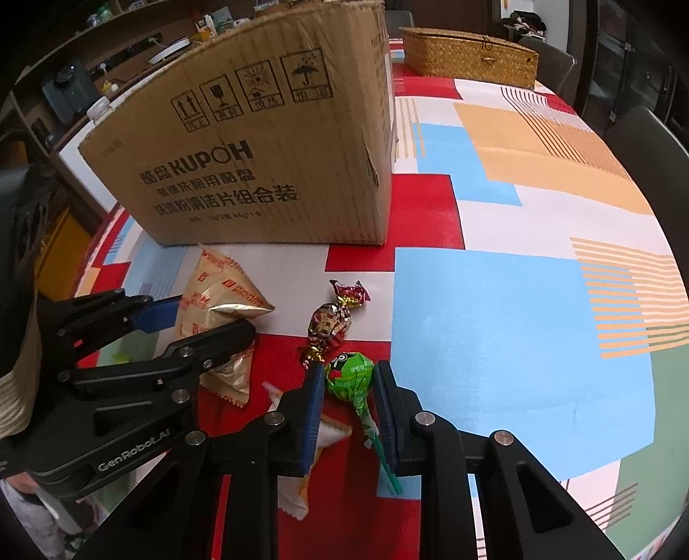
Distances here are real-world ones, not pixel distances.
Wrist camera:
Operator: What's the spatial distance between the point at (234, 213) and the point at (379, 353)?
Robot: Roughly 13.3 cm
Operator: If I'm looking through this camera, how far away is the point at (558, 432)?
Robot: Roughly 10.5 cm
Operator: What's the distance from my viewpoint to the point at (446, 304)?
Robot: Roughly 15.5 cm
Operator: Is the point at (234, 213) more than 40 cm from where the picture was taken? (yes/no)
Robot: No
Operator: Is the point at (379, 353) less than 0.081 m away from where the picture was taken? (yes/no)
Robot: No
